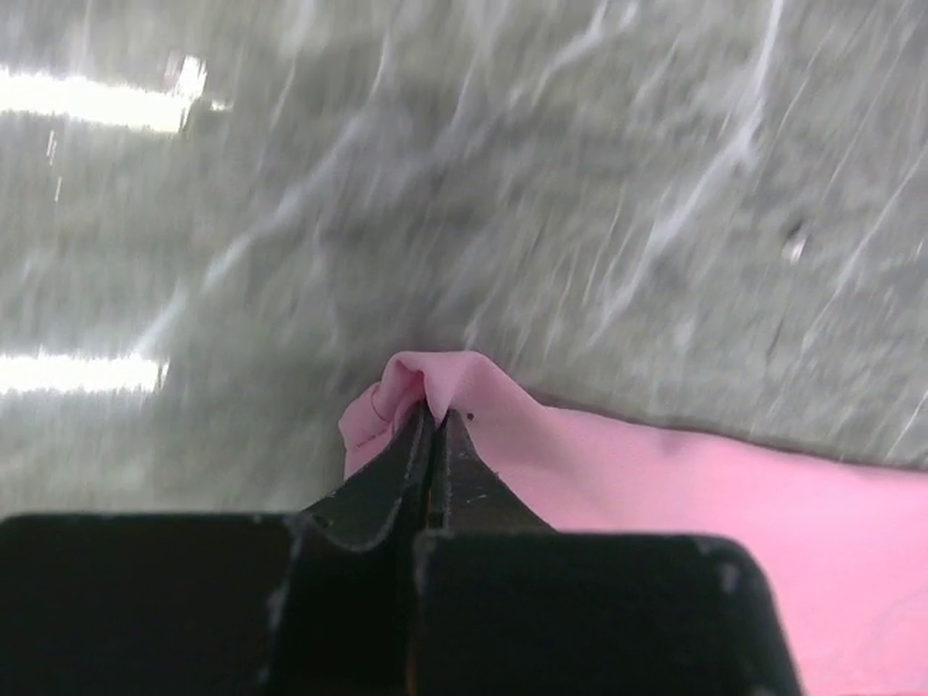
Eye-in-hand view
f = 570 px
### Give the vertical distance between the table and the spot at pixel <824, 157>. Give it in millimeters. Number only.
0

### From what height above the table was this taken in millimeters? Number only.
139

